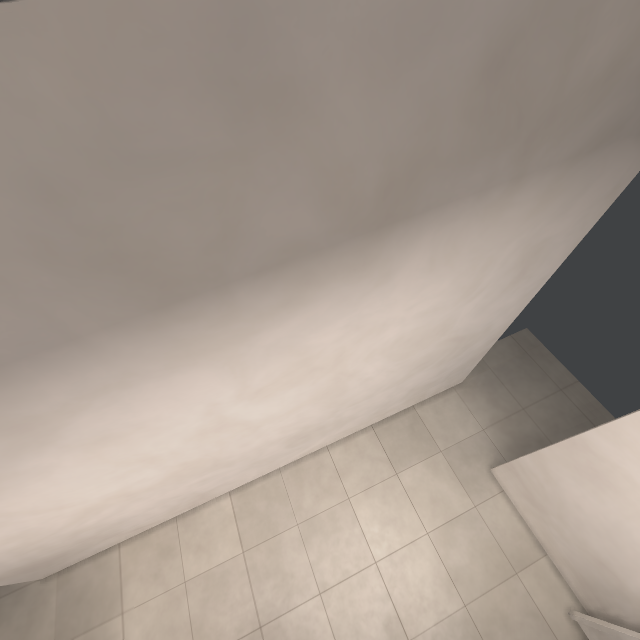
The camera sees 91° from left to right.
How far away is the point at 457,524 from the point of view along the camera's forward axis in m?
2.15

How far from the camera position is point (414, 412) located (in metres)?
2.59

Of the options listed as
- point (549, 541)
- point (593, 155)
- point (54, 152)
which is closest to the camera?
point (54, 152)

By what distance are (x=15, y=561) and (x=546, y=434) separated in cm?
348.3

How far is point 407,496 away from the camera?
2.25m

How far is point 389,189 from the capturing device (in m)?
0.71

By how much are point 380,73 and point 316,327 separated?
0.69m

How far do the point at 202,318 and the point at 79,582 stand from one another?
2538 millimetres

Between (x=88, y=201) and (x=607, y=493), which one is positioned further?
(x=607, y=493)

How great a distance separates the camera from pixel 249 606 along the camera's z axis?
196.2 centimetres

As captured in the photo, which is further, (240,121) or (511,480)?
(511,480)

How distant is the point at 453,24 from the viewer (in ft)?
1.64

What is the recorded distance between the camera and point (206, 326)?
81.6cm

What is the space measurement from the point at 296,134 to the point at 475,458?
2.61 meters

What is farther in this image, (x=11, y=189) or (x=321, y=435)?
(x=321, y=435)

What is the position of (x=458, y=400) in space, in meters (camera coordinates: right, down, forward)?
(1.173, 0.682, 2.628)

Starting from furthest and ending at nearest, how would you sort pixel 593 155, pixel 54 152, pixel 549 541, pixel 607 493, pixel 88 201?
pixel 549 541
pixel 607 493
pixel 593 155
pixel 88 201
pixel 54 152

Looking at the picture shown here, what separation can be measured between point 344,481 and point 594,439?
155.9cm

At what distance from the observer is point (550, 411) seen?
8.335ft

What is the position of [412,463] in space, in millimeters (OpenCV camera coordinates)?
(708, 1098, 2375)

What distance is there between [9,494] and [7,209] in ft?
3.79

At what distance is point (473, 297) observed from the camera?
4.539 feet

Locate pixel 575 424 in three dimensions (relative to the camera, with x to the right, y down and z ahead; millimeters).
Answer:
(2037, 833, 2475)
